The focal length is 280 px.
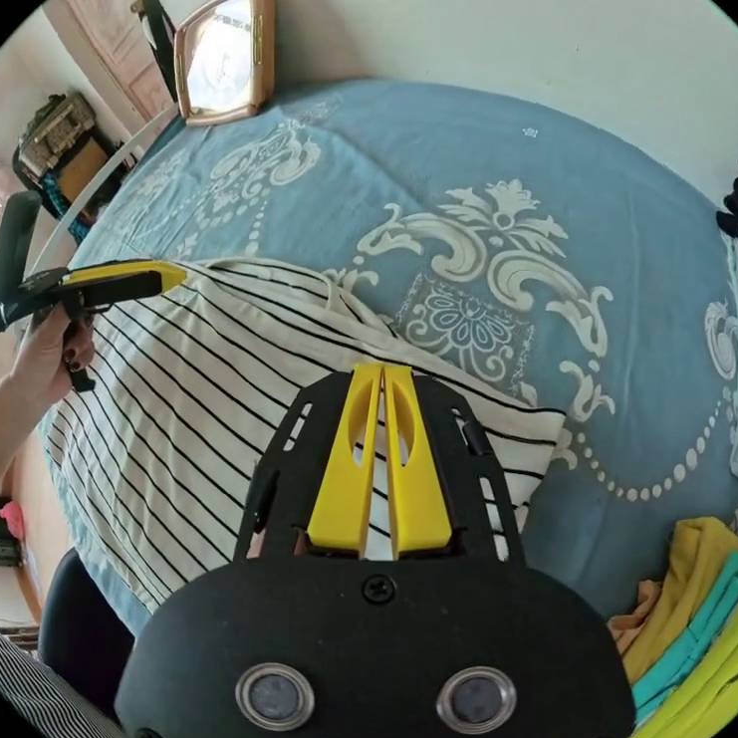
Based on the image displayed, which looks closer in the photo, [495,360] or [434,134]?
[495,360]

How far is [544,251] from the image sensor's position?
25.2 centimetres

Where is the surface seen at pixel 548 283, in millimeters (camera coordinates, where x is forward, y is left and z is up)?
(242, -182, 89)

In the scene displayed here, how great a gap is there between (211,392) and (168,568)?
214mm

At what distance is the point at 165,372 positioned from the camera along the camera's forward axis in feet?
0.963

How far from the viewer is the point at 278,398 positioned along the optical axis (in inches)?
9.90

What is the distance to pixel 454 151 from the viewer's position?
1.051 ft

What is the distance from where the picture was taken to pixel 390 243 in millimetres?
295

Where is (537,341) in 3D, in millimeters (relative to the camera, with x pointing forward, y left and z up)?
(231, -157, 27)

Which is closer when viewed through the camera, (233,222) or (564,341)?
(564,341)

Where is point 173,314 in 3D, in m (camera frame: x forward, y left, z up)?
(0.320, 0.262, 0.074)

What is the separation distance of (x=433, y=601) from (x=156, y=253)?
608 mm

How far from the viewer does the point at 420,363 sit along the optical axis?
0.235m

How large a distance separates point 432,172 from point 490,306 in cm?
21.4

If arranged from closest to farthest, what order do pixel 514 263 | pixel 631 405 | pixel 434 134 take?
pixel 631 405 → pixel 514 263 → pixel 434 134

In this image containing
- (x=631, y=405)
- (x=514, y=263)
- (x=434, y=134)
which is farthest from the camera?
(x=434, y=134)

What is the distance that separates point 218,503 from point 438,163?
48.4cm

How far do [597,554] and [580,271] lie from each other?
281mm

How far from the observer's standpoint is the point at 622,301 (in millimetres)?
217

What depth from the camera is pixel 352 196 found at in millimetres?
330

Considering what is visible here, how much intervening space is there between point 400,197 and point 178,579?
52.2cm

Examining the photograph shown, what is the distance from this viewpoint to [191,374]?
284 mm

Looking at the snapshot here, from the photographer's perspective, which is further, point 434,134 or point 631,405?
point 434,134
